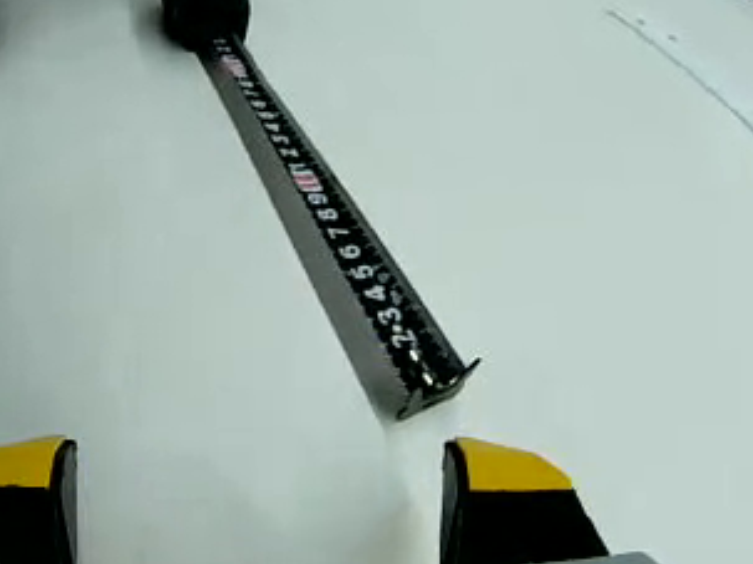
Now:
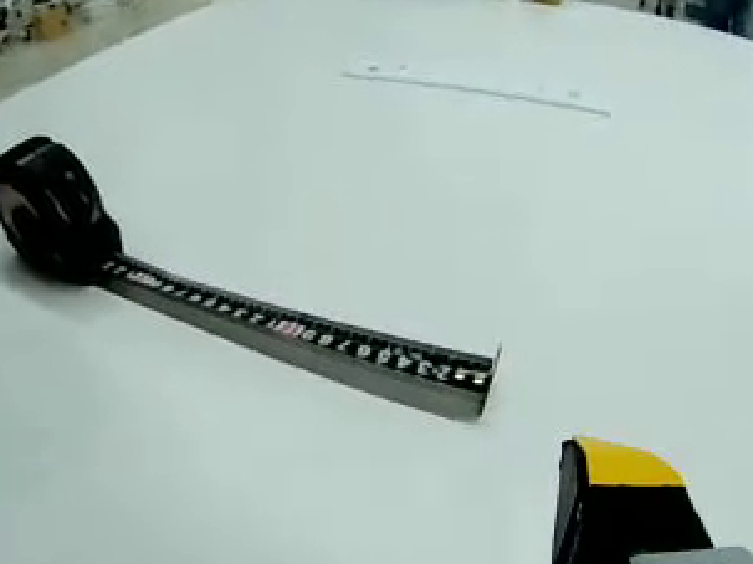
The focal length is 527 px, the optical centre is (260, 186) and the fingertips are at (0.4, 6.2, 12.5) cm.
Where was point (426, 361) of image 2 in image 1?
[397, 310]
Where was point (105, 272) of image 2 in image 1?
[212, 45]
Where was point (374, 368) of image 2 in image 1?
[339, 276]
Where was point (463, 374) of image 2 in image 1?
[419, 357]
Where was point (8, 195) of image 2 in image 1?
out of view
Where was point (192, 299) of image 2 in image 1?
[255, 103]
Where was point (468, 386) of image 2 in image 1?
[411, 375]
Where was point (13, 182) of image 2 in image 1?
out of view
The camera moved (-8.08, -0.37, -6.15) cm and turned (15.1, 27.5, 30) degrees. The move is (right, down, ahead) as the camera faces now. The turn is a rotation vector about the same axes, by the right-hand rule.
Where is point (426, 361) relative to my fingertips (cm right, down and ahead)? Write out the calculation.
Match in image 1: (397, 310)
Lens distortion: large, but it has little effect on this depth
Corrected for the turn = (397, 310) rotated by (-15.1, -27.5, -30) degrees = (235, 432)
Shift in x = 235 - 426 = -191 px
Pixels from centre = 235 - 260 = -25 px
Depth = (focal length · move right - pixels from centre · move ahead) / shift = (527 · (-8.08) - (-25) · (-6.15)) / (-191) = (-4258.16 - 153.75) / (-191) = -4411.91 / (-191) = 23.1 cm
Right of the camera ≈ 7.9 cm
Down from the camera ≈ 8.3 cm
Offset = (right, down, depth) - fingertips = (7.9, 8.3, 23.1) - (0.4, 6.2, 12.5) = (7.5, 2.1, 10.6) cm
Between the fingers? no
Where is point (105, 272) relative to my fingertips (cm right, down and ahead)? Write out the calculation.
Match in image 1: (212, 45)
Lens distortion: small
Corrected for the turn = (212, 45) rotated by (-15.1, -27.5, -30) degrees = (-104, 294)
Shift in x = -104 - 105 = -209 px
Pixels from centre = -104 - 260 = -364 px
Depth = (focal length · move right - pixels from centre · move ahead) / shift = (527 · (-8.08) - (-364) · (-6.15)) / (-209) = (-4258.16 - 2238.6) / (-209) = -6496.76 / (-209) = 31.1 cm
Right of the camera ≈ -9.5 cm
Down from the camera ≈ 5.3 cm
Offset = (right, down, depth) - fingertips = (-9.5, 5.3, 31.1) - (0.4, 6.2, 12.5) = (-9.9, -0.9, 18.6) cm
Between the fingers? no
